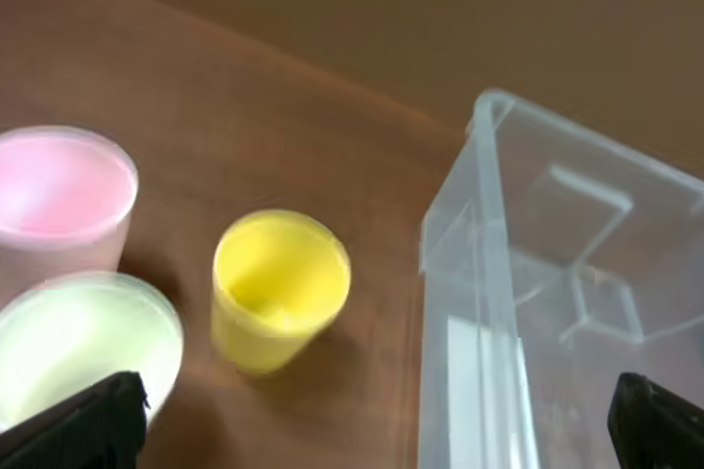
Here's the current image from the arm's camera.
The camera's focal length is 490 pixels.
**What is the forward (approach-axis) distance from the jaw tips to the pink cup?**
Something like 7.6 in.

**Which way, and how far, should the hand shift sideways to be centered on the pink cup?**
7.7 in left, more or less.

